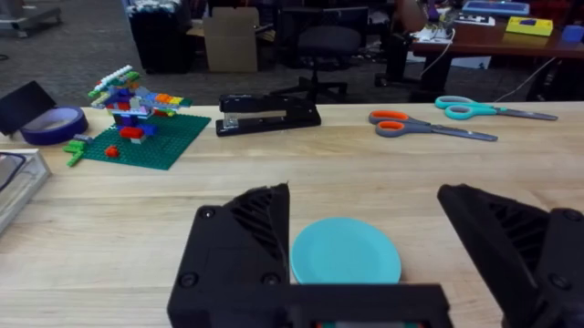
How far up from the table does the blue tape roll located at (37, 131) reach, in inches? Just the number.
0.9
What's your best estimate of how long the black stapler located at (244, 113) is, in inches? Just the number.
6.4
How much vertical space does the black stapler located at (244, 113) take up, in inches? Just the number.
1.5
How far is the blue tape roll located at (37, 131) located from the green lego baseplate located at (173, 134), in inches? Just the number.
8.4
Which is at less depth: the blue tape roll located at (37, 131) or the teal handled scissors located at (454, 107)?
blue tape roll
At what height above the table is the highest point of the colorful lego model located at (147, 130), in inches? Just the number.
4.1
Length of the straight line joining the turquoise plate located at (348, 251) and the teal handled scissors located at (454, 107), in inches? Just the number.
16.6
